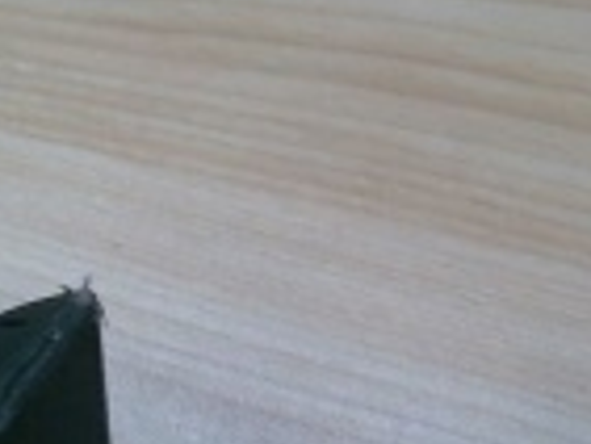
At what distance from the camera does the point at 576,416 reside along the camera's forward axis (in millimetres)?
127

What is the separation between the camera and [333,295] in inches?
5.46

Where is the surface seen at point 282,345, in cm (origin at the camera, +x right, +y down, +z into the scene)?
(-0.2, 1.8, 13.3)

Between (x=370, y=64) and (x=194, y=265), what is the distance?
0.057 meters

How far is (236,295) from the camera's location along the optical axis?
5.43 inches

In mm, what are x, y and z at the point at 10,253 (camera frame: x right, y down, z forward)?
(-43, 5, 142)

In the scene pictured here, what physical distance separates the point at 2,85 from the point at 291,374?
3.02 inches

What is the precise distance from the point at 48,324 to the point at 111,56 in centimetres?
9.4

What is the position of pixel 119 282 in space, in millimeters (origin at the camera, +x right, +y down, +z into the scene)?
(-26, 9, 139)

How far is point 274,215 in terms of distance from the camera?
0.487 ft

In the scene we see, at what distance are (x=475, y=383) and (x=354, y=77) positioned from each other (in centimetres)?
6.6

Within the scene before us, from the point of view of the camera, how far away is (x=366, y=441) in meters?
0.123

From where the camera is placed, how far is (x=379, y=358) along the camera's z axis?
0.433ft

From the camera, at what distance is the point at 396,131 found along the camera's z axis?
16.2 cm

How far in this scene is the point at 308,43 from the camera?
0.176 m

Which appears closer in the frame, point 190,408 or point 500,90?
point 190,408

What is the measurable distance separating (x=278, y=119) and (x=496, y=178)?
39mm

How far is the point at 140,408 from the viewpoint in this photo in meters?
0.125
